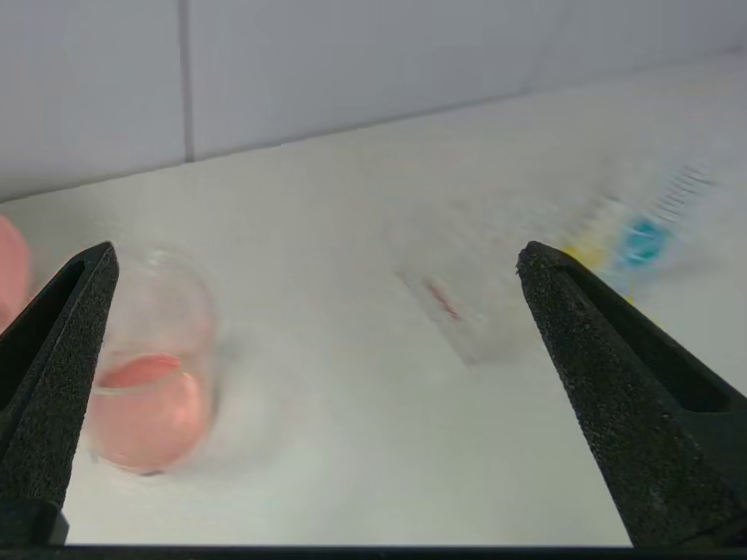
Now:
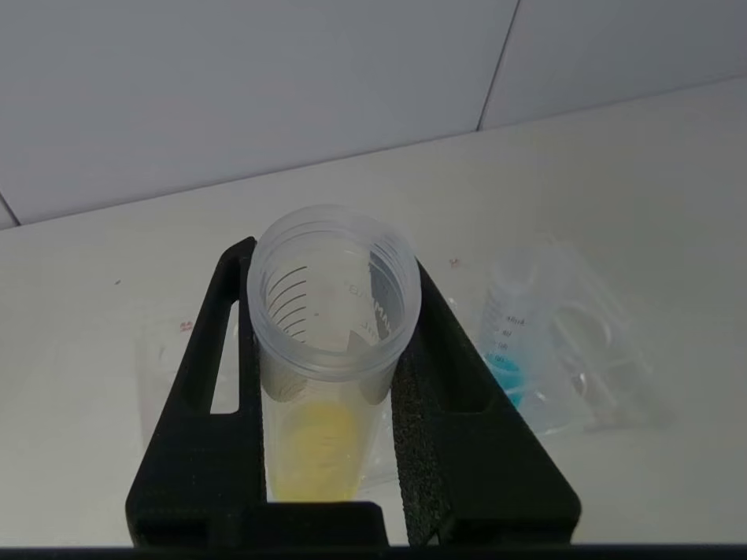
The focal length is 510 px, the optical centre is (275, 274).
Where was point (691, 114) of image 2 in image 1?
[653, 74]
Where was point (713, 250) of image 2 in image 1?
[702, 158]
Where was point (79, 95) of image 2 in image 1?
[287, 34]
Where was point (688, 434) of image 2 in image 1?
[733, 264]
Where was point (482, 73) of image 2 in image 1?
[540, 36]
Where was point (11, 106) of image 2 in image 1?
[235, 40]
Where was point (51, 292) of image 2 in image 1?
[254, 208]
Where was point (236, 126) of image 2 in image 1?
[380, 70]
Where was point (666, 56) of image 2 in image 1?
[643, 30]
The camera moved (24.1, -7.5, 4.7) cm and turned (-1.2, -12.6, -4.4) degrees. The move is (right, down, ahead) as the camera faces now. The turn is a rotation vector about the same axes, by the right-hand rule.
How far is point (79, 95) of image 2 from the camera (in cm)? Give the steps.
Match in image 1: (287, 34)
Lens distortion: small
Without the rotation = (287, 34) rotated by (1.2, 12.6, 4.4) degrees = (422, 18)
Parallax in x = 422 − 79 = 343 px
Pixels from centre = 422 − 275 = 147 px
Depth = (focal length × move right − pixels from centre × move ahead) ÷ parallax = (510 × 24.1 − 147 × 4.7) ÷ 343 = (12291 − 690.9) ÷ 343 = 11600.1 ÷ 343 = 33.8 cm
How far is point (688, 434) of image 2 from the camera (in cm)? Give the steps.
Match in image 1: (733, 264)
Lens distortion: small
Without the rotation = (733, 264) rotated by (1.2, 12.6, 4.4) degrees = (990, 299)
Parallax in x = 990 − 688 = 302 px
Pixels from centre = 990 − 275 = 715 px
Depth = (focal length × move right − pixels from centre × move ahead) ÷ parallax = (510 × 24.1 − 715 × 4.7) ÷ 302 = (12291 − 3360.5) ÷ 302 = 8930.5 ÷ 302 = 29.6 cm
